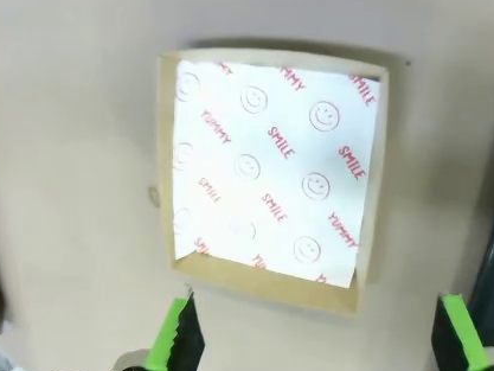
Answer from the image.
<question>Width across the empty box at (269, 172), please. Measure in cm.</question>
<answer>13.5 centimetres</answer>
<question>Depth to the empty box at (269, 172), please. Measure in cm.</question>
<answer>26.6 centimetres</answer>
